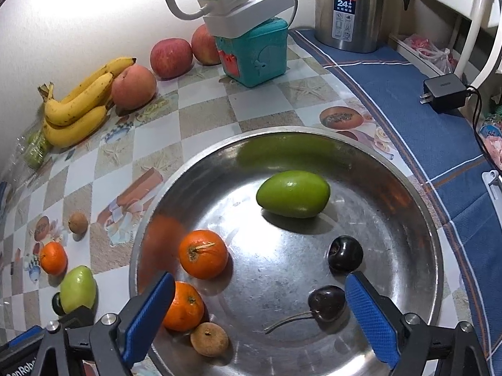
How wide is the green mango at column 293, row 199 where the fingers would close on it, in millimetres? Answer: 35 millimetres.
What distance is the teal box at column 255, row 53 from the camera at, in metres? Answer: 0.211 metres.
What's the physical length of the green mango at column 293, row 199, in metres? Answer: 0.054 metres.
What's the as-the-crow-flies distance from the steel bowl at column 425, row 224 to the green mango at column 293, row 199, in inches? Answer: 4.2 inches.
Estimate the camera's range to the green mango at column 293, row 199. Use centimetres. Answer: 15.6 centimetres.
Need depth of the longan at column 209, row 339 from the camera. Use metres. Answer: 0.129 metres.
